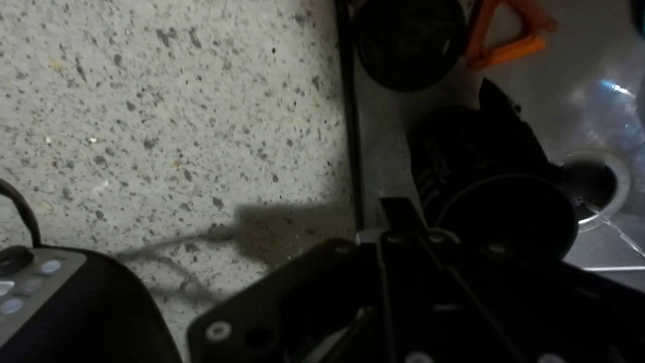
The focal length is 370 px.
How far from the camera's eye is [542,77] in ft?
1.299

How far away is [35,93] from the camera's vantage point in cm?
27.1

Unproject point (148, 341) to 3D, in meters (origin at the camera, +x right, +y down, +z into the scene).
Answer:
(-0.164, 0.148, 0.343)

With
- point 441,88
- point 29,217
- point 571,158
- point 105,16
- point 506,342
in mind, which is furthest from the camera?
point 571,158

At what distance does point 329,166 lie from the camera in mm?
280

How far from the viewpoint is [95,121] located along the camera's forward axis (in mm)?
277

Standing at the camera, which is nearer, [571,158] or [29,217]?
[29,217]

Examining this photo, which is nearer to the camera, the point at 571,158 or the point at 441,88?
the point at 441,88

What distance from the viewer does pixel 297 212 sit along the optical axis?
30.2cm

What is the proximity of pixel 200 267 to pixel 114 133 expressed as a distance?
0.137 m

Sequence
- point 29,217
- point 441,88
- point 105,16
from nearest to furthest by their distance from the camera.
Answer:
1. point 105,16
2. point 29,217
3. point 441,88

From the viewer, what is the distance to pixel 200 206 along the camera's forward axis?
1.006ft

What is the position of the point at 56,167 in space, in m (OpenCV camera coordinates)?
(-0.217, -0.012, 0.299)

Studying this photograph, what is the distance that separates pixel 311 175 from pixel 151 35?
0.145 m

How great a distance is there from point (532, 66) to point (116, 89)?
0.394 m

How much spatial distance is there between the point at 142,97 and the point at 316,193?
145 mm

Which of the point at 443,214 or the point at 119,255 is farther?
the point at 119,255

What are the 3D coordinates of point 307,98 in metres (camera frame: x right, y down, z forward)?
(-0.013, -0.058, 0.256)

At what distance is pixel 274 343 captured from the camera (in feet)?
0.283

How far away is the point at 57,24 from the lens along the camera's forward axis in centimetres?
24.7

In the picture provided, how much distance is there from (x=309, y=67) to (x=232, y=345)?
0.200 m

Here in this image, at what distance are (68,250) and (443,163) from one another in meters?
0.339

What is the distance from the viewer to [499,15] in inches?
14.57
